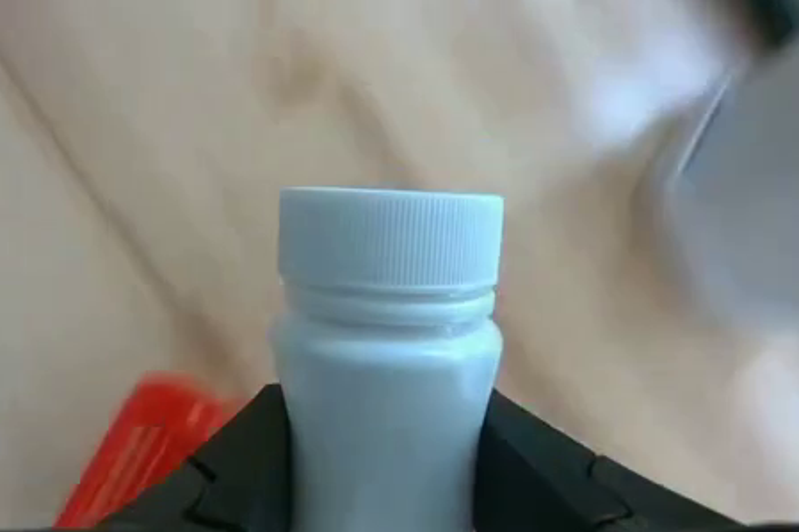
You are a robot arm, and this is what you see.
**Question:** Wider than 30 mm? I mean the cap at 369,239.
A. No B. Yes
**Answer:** A

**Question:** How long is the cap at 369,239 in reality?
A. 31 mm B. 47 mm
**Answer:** A

